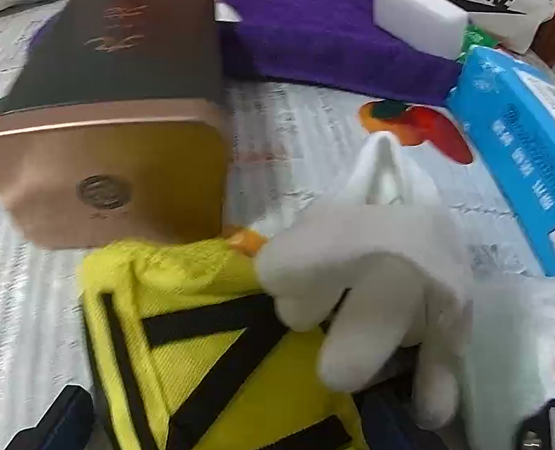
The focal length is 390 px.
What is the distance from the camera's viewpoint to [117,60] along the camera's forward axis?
0.112 m

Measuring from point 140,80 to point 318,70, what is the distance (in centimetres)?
13.9

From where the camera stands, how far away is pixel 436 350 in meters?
0.099

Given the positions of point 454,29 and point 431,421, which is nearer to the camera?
point 431,421

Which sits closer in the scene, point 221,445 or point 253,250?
point 221,445

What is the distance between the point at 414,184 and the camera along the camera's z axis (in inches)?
3.97

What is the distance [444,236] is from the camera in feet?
0.314

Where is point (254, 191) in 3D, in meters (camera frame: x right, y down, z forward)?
(-0.010, -0.015, 0.170)

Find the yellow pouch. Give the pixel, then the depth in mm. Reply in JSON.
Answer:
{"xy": [233, 416], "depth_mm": 97}

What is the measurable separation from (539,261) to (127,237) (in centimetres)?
21.5

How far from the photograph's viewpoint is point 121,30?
0.125m

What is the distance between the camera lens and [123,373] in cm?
9.5

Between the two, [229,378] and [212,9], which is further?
[212,9]

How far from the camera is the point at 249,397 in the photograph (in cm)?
10.1

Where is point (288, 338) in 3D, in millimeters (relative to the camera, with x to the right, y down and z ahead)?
(4, 35, 115)

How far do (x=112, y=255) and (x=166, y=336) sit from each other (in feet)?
0.101

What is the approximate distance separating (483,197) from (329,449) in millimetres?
175

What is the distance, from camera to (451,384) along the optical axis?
102 millimetres
